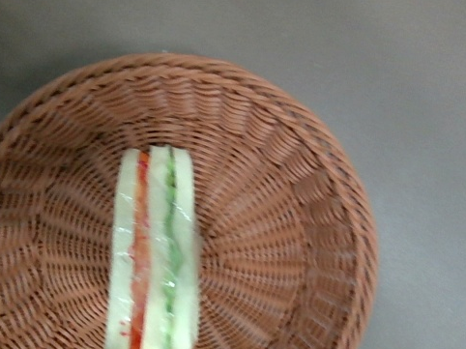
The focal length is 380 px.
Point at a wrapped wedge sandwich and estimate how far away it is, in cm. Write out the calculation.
Location: (152, 260)
Edges: (110, 262), (199, 268)
Span in pixels = √((199 − 110)² + (268 − 262)²) = 89 px
Physical span ≈ 5.6 cm
Depth = focal length × physical span / span in pixels = 380 × 5.6 / 89 = 23.9 cm
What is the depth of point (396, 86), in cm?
29.4
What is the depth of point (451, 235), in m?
0.314
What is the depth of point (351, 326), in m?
0.263
